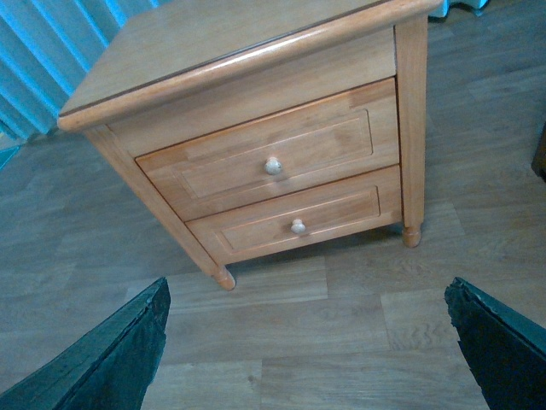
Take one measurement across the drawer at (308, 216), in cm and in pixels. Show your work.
Real span ≈ 36.4 cm
Edges: (204, 245), (399, 192)
Span in pixels = √((399 - 204)² + (245 - 192)²) = 202 px
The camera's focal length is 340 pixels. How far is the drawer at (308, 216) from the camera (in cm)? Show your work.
Distance from the camera = focal length · real span / span in pixels = 340 · 36.4 / 202 = 61.3 cm
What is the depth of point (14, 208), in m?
1.371
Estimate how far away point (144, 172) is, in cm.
50.2
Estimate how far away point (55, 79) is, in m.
1.505
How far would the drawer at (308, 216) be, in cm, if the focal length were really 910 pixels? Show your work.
Distance from the camera = focal length · real span / span in pixels = 910 · 36.4 / 202 = 164.0 cm
